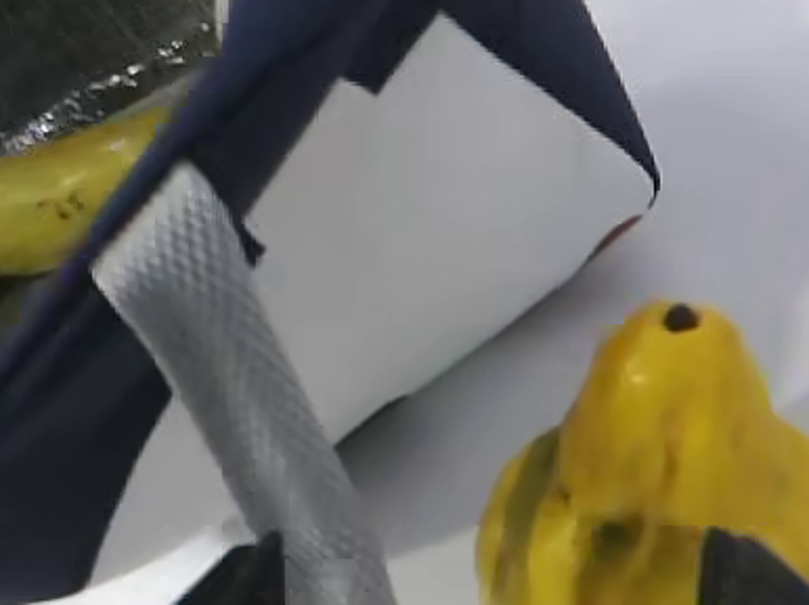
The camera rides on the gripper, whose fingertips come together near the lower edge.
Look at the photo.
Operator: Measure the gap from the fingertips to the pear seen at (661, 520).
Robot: My estimate: 61 mm.
